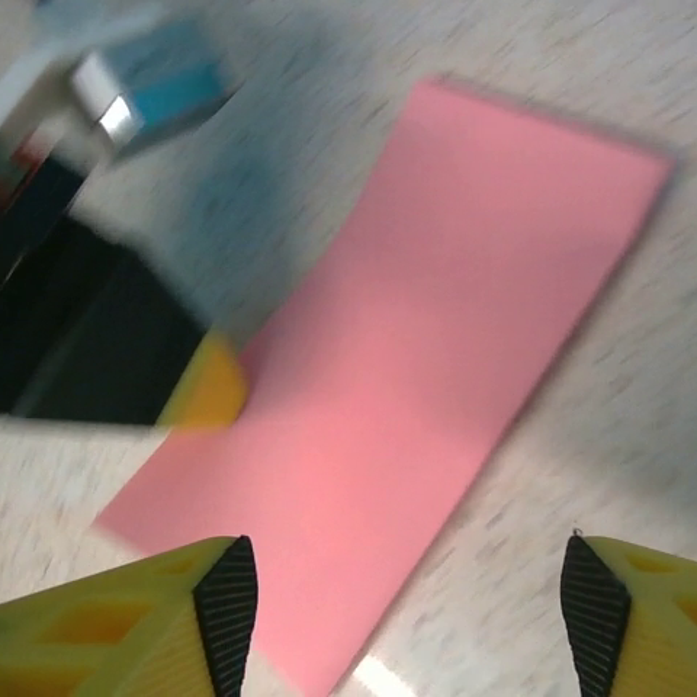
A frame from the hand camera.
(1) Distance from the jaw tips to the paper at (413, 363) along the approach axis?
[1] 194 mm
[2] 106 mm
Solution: 2
